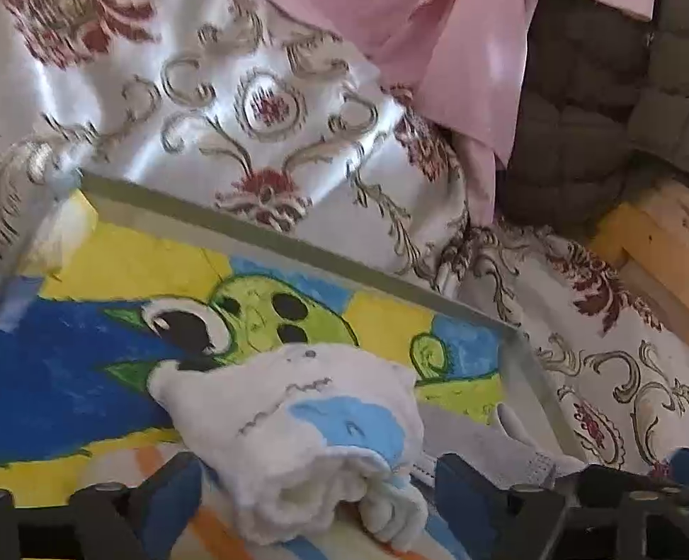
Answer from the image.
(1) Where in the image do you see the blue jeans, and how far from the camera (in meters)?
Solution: not in frame
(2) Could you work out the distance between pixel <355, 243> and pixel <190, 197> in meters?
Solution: 0.137
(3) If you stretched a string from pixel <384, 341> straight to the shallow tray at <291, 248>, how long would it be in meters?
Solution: 0.091
